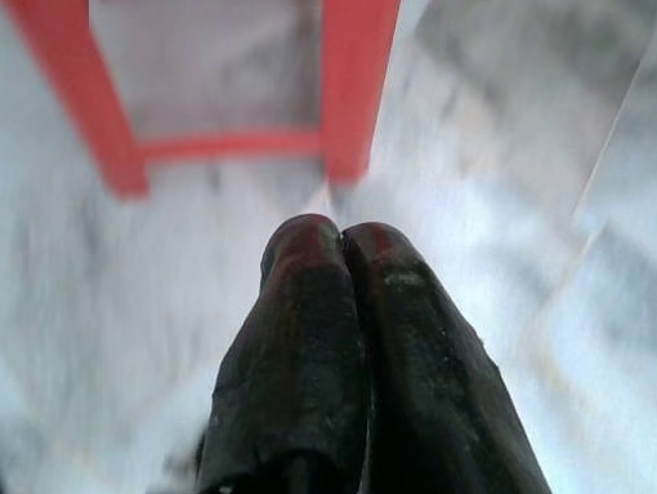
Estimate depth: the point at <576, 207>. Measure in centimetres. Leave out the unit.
71.2

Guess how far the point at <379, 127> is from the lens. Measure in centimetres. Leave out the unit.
70.2

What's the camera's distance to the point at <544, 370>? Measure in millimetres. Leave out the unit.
668

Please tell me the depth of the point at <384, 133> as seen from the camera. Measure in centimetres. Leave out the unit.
70.1

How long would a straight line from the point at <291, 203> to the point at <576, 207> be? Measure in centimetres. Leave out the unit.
38.6

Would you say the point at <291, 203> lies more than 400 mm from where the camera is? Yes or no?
Yes.

